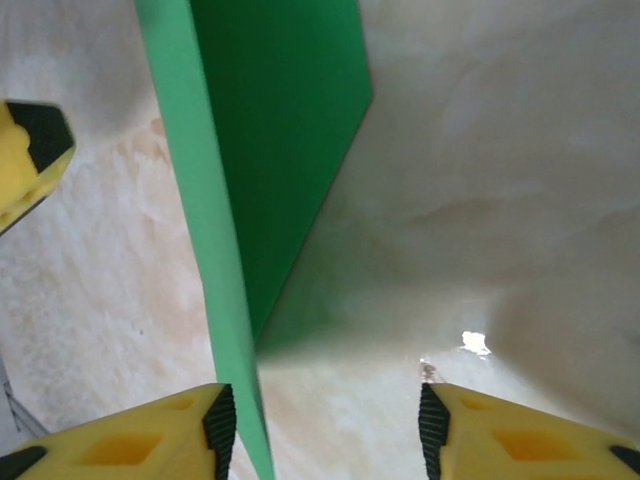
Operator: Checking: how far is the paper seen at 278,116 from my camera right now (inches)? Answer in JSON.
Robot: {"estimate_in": 4.7}
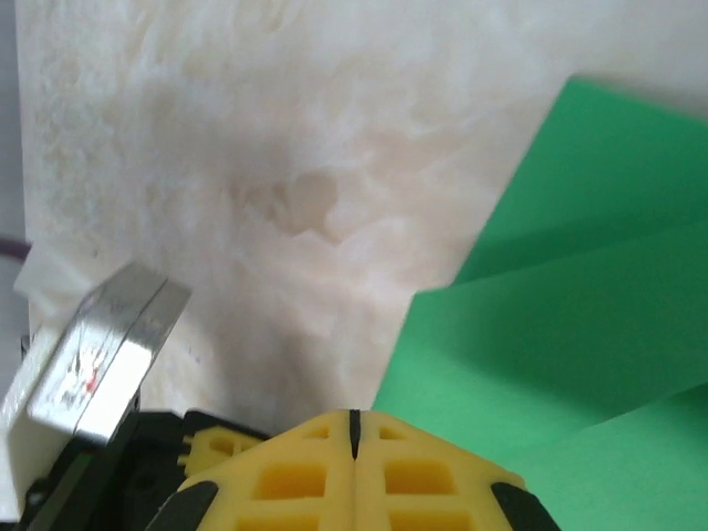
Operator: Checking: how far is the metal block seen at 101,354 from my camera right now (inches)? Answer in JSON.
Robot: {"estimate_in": 4.7}
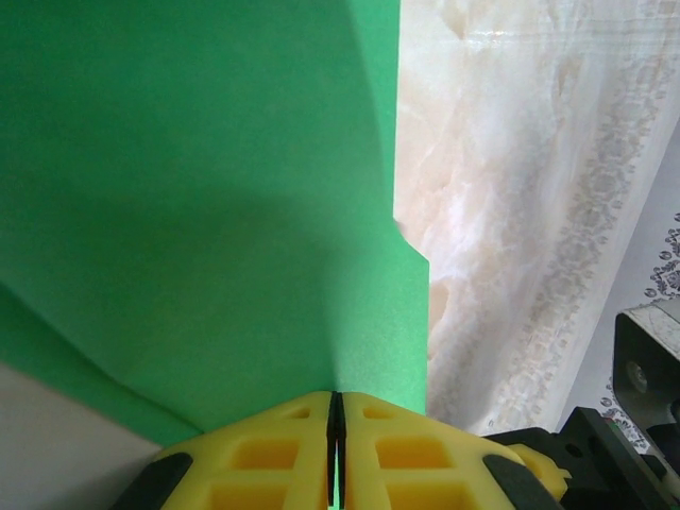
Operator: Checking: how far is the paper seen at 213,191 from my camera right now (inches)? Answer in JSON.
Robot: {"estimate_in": 2.3}
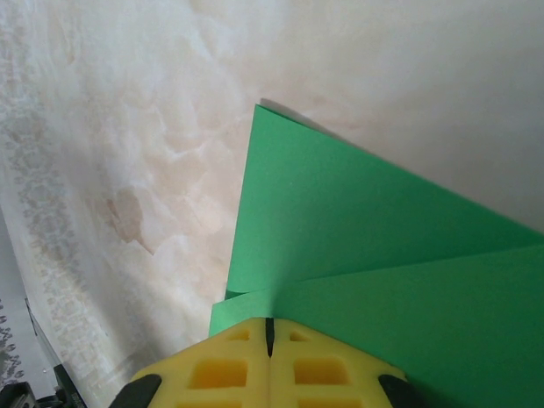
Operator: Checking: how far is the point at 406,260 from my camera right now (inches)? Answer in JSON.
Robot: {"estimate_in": 2.5}
